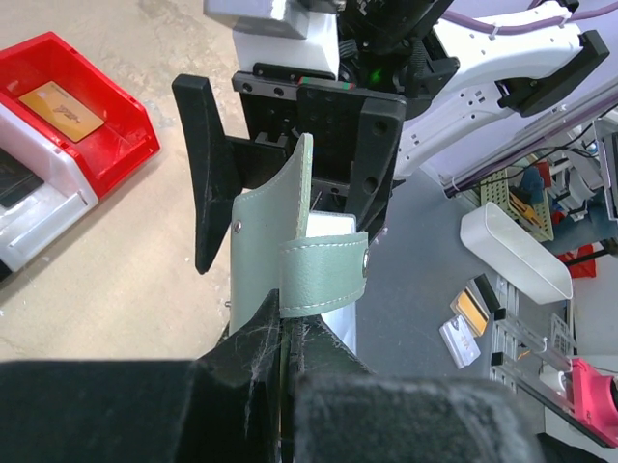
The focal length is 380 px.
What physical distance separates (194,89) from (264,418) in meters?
0.190

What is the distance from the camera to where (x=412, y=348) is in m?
0.693

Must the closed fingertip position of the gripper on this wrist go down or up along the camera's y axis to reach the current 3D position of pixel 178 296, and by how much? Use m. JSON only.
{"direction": "down", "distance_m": 0.059}

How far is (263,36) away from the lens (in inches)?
7.82

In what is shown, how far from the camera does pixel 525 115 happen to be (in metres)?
0.479

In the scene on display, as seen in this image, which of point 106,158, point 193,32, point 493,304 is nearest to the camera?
point 106,158

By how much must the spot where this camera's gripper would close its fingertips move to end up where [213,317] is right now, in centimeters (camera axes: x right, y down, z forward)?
(-13.1, 9.1, 37.4)

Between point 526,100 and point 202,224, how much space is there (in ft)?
1.396

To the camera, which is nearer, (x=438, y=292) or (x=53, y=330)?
(x=53, y=330)

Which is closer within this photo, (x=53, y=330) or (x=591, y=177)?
(x=53, y=330)

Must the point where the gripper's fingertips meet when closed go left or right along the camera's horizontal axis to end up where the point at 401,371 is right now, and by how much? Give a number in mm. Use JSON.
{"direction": "right", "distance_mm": 16}

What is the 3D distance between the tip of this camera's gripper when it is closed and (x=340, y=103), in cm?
11.6

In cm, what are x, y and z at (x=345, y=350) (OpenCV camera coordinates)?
(0.7, 2.7, 8.6)

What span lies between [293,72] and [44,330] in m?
0.403

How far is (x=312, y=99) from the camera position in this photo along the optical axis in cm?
20.9

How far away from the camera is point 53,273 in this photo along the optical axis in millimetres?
437

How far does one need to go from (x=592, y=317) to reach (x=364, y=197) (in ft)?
10.543

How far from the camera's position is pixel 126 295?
1.547ft

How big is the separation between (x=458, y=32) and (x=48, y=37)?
478mm

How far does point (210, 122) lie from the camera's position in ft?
0.728

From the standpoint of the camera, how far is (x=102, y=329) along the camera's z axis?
1.457 ft

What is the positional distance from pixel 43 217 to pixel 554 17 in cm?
57.7

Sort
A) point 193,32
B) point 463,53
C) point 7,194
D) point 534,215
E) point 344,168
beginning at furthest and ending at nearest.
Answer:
point 534,215 → point 193,32 → point 7,194 → point 463,53 → point 344,168

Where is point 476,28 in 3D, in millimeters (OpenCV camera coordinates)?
(147, -187, 336)

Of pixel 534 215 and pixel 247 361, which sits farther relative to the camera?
pixel 534 215

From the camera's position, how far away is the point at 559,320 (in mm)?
2661

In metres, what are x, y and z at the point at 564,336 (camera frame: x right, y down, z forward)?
(1.761, 0.712, 2.610)
